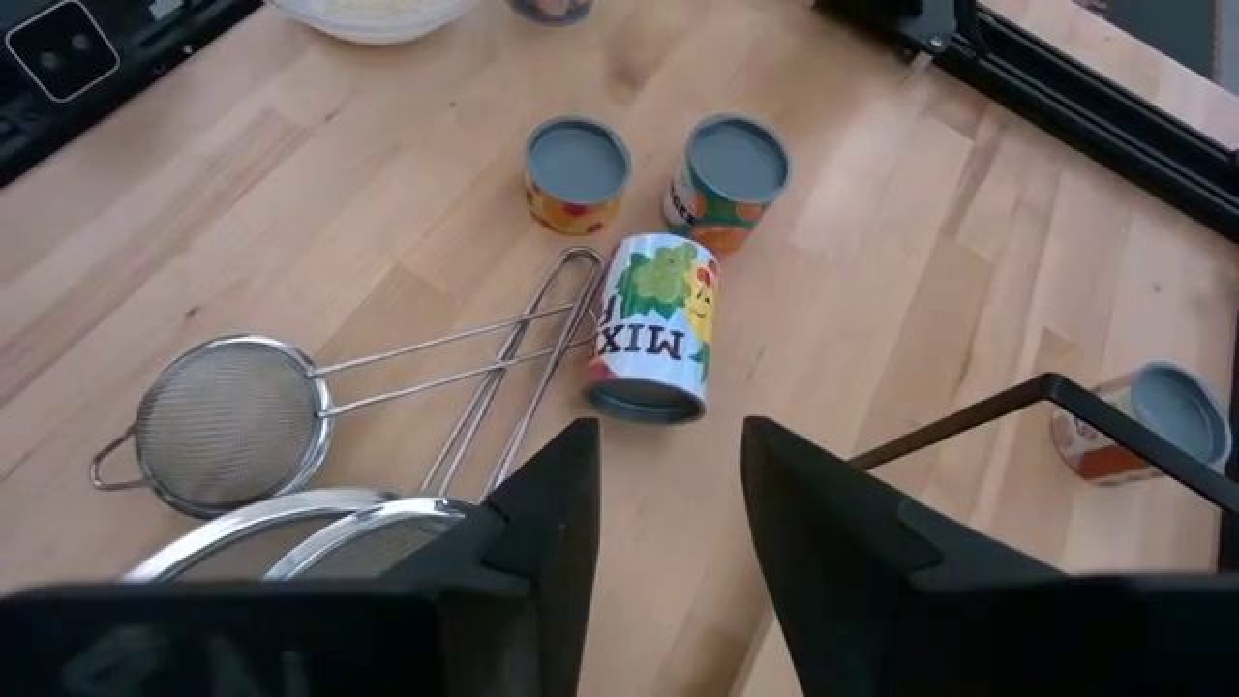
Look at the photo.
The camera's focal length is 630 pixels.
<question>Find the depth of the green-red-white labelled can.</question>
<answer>307 mm</answer>
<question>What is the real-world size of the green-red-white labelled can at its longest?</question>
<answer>103 mm</answer>
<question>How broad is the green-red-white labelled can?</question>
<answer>59 mm</answer>
